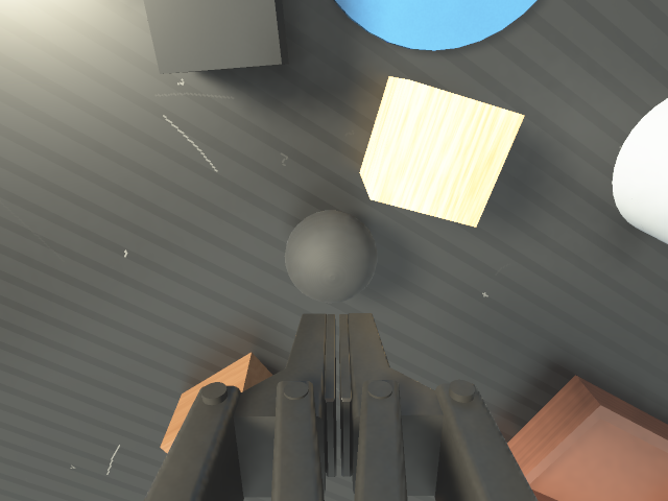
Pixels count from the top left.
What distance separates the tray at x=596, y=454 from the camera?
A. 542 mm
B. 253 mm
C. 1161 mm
B
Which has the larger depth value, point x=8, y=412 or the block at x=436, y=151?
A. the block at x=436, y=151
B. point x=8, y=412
B
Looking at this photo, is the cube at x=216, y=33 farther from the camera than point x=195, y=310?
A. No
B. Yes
A
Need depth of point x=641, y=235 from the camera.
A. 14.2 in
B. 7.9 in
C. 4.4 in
B
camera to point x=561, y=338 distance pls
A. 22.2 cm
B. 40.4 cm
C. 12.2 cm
A
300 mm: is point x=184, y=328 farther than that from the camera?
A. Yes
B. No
B
